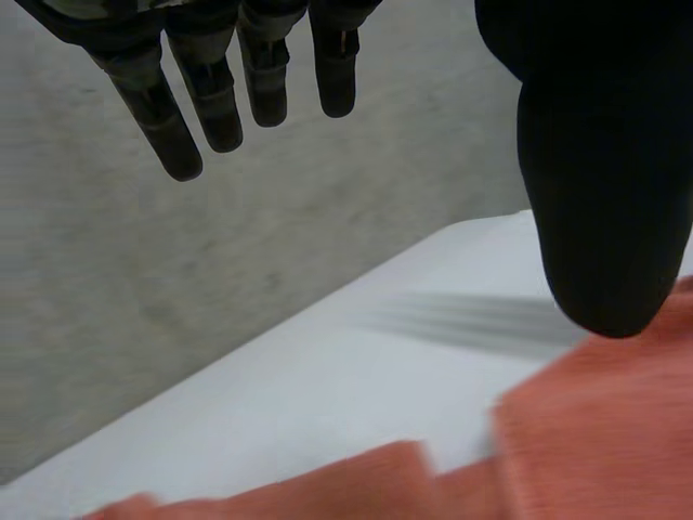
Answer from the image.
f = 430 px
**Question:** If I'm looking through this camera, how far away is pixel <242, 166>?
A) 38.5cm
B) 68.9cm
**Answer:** B

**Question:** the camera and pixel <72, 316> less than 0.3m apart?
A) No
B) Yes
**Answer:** A

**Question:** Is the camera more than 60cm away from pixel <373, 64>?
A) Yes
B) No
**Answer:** A

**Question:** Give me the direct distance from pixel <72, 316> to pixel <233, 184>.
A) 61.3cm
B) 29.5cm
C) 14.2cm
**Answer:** B

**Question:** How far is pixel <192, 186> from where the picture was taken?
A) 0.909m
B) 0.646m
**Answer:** B

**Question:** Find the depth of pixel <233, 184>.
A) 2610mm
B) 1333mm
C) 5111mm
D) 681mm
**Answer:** D

